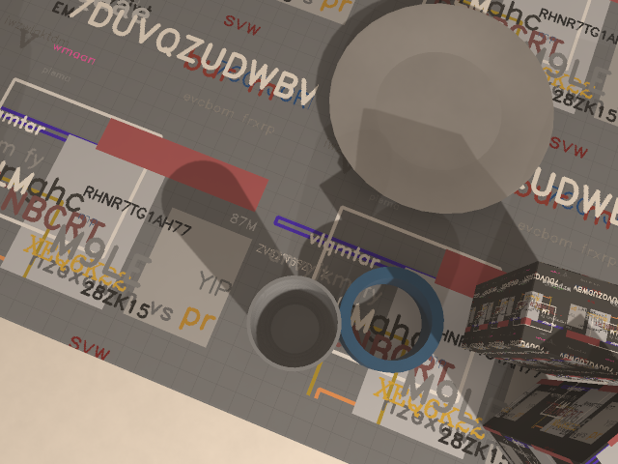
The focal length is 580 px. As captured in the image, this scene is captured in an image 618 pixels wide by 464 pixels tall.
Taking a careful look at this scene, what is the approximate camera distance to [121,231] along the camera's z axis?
0.596 meters

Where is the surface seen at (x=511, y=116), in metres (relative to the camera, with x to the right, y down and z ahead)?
(0.219, -0.125, 0.623)

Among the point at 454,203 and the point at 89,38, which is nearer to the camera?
the point at 454,203

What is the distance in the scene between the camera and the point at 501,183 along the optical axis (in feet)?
1.965

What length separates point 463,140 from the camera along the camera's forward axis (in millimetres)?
619

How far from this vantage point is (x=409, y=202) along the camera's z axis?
590 millimetres

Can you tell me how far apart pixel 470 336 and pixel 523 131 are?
0.749ft

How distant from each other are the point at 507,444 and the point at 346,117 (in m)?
0.353

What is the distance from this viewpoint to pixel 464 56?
639 millimetres

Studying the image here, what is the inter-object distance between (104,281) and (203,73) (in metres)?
0.247

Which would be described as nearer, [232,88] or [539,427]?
[539,427]

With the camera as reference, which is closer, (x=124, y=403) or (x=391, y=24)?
(x=391, y=24)

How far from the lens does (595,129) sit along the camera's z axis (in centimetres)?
62.9

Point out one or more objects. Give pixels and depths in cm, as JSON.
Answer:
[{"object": "cup", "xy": [294, 323], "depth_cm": 57.6}, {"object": "plate", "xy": [441, 108], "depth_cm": 62.7}, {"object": "box", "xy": [547, 322], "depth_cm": 42.7}]

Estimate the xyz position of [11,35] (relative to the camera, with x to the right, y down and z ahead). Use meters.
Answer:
(-0.331, -0.218, 0.641)

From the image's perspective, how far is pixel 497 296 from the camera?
50.9cm

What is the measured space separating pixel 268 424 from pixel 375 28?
1.412ft

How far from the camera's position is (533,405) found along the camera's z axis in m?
0.518
